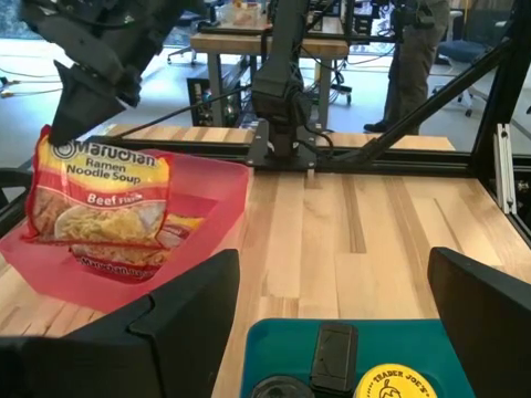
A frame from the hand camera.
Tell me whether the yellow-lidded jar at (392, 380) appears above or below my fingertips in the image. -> The yellow-lidded jar at (392, 380) appears below the fingertips in the image.
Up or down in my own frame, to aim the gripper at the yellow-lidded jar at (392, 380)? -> You'd move down.
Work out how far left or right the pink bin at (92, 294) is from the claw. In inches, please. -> It's 9 inches to the left.
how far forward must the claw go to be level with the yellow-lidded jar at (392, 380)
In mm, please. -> The yellow-lidded jar at (392, 380): 69 millimetres.
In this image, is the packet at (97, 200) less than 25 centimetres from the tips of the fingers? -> no
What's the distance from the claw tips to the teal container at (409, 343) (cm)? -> approx 24 centimetres
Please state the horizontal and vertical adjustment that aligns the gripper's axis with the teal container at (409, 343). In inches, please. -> Shift 3 inches to the right and 7 inches down.
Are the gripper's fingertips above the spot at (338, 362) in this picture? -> Yes.
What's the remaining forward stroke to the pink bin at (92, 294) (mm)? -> Looks like 216 millimetres.
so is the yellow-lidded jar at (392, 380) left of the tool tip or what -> no
